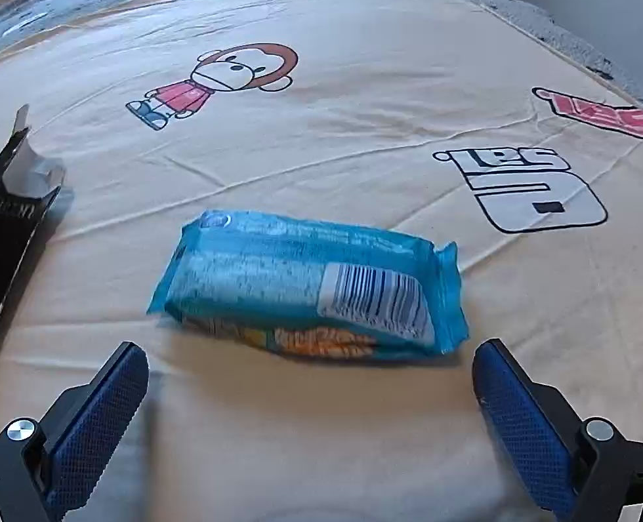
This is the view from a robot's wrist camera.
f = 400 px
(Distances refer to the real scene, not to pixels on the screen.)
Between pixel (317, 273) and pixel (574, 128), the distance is 18.8 cm.
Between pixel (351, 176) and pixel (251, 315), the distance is 8.6 cm.
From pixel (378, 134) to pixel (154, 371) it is 15.0 cm.
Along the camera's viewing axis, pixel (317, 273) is 11.6 cm out.
